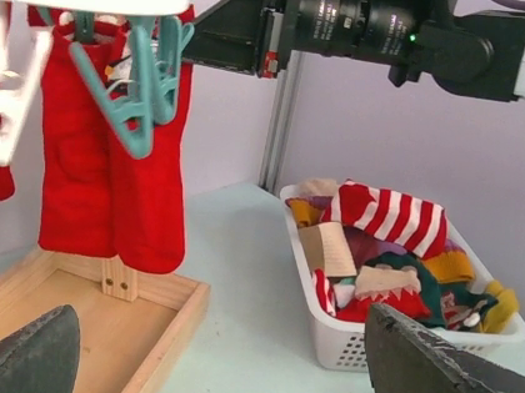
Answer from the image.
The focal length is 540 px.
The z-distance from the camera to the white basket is 60.6 centimetres.
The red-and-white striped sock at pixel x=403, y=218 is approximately 6.6 centimetres in width.
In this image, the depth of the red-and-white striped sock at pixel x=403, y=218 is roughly 70.2 centimetres.
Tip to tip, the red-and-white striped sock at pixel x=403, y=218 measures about 15.8 centimetres.
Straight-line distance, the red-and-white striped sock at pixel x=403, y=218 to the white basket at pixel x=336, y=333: 19.7 centimetres.
